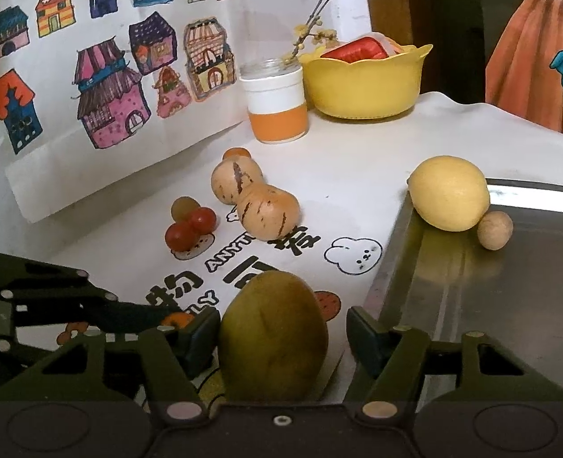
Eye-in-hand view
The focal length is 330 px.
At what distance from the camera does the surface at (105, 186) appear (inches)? about 13 inches
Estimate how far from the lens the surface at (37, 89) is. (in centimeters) about 24 centimeters
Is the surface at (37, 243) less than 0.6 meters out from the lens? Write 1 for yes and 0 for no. 1
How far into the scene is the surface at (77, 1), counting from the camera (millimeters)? about 227 millimeters
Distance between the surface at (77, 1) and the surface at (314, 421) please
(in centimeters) about 38 centimeters
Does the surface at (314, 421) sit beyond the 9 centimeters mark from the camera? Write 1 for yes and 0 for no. 0
